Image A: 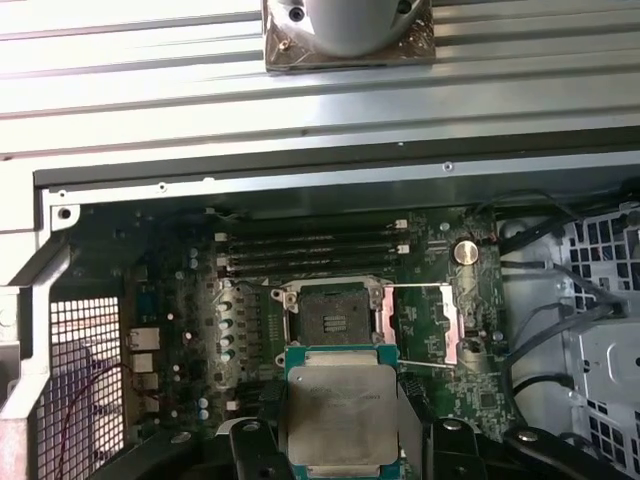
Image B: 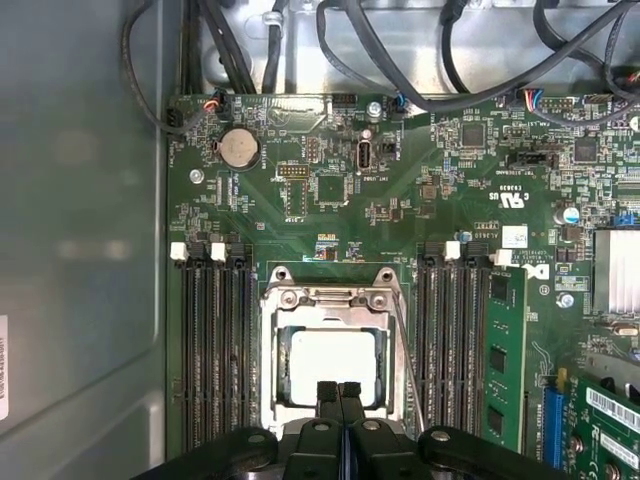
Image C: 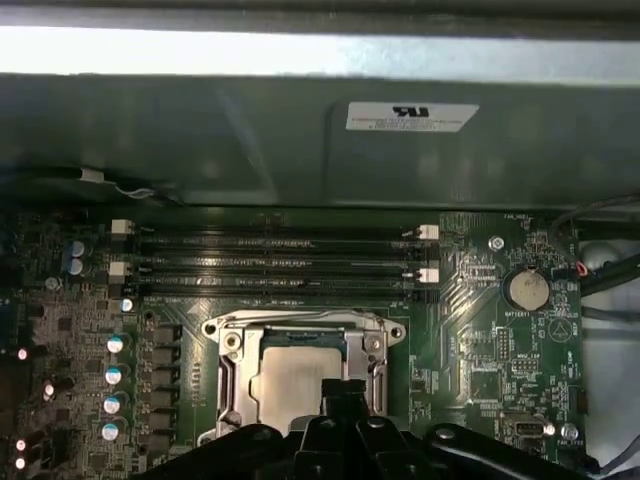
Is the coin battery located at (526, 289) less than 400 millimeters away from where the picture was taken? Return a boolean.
true
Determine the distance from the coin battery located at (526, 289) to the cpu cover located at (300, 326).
114 millimeters
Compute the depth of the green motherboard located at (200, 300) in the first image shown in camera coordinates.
335 millimeters
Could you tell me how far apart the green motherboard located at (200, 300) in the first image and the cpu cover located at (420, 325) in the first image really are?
186 millimeters
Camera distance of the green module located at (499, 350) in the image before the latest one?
188 millimeters
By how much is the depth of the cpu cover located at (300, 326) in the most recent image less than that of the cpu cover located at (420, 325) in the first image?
132 millimeters
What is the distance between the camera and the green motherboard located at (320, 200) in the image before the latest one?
210 millimeters
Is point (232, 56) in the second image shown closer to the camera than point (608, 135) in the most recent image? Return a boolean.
false
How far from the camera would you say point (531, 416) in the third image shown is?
194 millimeters
